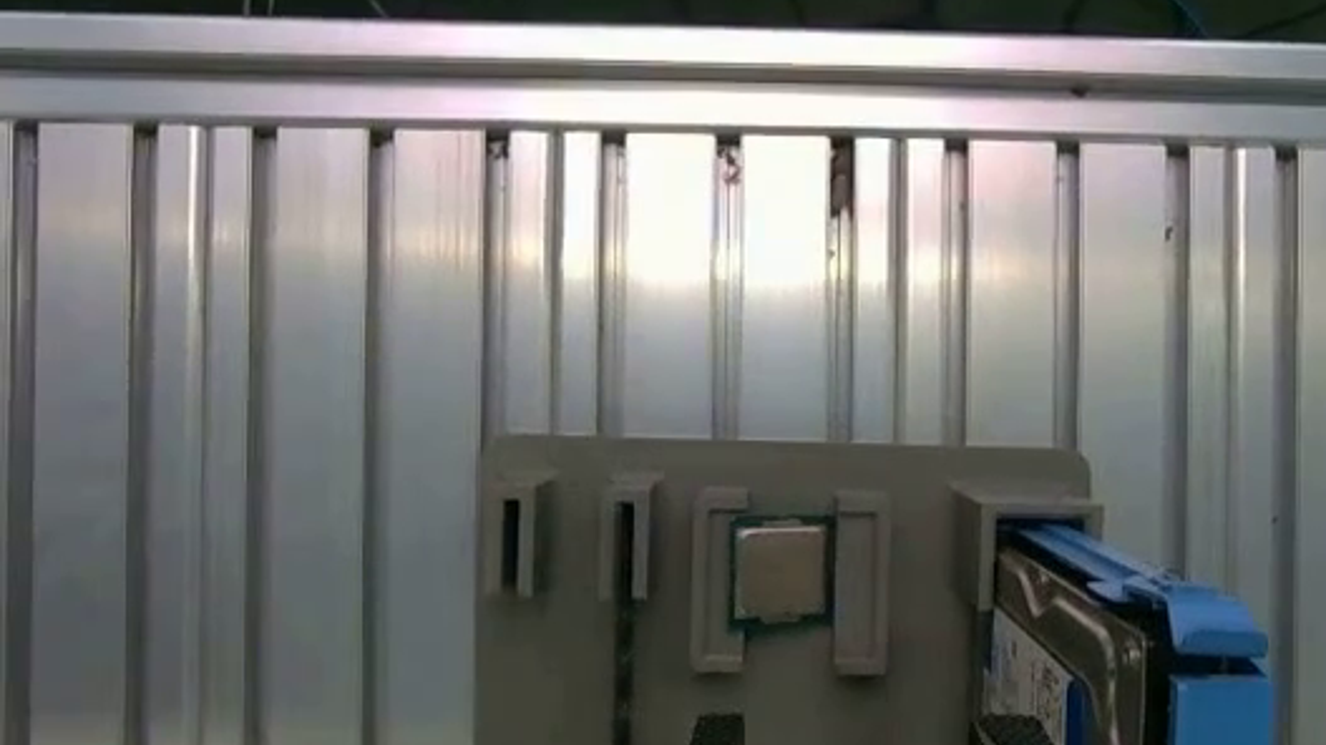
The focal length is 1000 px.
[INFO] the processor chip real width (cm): 3.0
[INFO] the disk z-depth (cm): 22.2
